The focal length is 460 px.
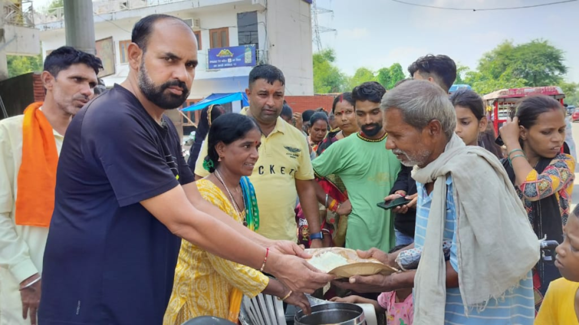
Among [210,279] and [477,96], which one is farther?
[477,96]

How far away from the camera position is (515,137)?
311cm

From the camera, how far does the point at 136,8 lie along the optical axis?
26.8m

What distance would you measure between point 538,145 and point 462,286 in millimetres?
1629

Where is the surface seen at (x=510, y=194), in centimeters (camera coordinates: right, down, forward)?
(90, 13, 188)

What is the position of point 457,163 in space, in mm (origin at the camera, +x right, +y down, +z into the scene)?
(665, 3, 1829)

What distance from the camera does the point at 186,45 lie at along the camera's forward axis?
76.7 inches

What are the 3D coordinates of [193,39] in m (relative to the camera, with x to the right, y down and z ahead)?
(-0.42, -0.54, 2.00)

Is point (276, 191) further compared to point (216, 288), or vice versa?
point (276, 191)

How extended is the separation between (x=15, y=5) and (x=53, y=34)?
20116 millimetres

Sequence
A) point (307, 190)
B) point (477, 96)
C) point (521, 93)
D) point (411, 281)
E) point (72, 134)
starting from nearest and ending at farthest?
point (72, 134) < point (411, 281) < point (477, 96) < point (307, 190) < point (521, 93)

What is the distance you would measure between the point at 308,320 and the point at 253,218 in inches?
27.8

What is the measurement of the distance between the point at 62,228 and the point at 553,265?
9.20ft

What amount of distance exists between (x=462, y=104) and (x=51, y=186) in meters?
2.74

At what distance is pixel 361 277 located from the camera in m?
2.24

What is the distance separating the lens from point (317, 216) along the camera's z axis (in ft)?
13.1

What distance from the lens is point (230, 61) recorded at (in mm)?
25062

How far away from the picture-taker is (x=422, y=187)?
2.18 meters

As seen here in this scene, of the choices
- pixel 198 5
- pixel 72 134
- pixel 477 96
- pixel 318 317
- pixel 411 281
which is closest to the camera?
pixel 72 134

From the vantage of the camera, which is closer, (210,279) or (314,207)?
(210,279)

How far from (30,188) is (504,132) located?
9.89 feet

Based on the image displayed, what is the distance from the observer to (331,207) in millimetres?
3973

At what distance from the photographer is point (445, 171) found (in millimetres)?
1854
